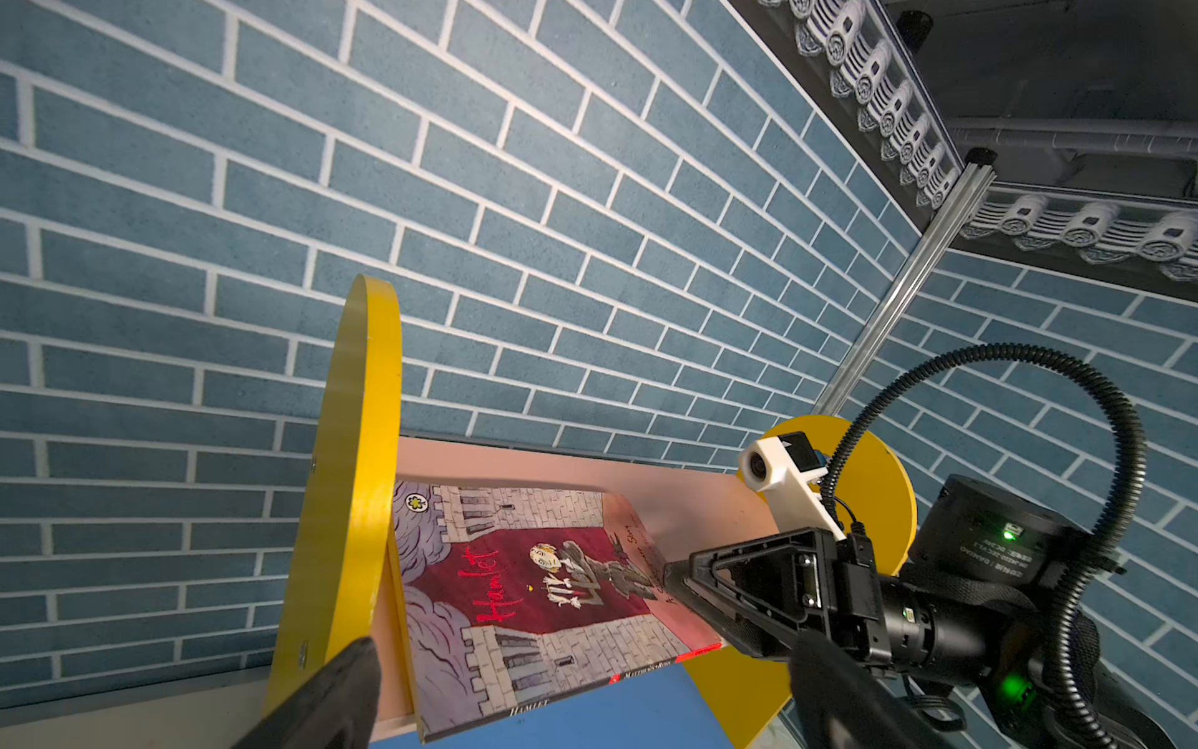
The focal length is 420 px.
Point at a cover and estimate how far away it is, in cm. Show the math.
Position in the image: (543, 615)
Opposite edges: (509, 487), (572, 694)
Span in the image = sqrt((572 - 509)^2 + (694 - 487)^2) = 216 px
True span ≈ 12.6 cm
Distance = focal length * true span / span in the image = 420 * 12.6 / 216 = 24.5 cm
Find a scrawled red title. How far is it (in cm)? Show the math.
Position in the image: (480, 563)
Opposite edges: (467, 545), (504, 620)
Span in the image = sqrt((504 - 467)^2 + (620 - 545)^2) = 84 px
True span ≈ 4.4 cm
Distance = focal length * true span / span in the image = 420 * 4.4 / 84 = 22.0 cm
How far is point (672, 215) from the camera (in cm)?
48.2
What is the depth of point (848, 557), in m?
0.24
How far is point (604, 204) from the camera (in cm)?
43.8
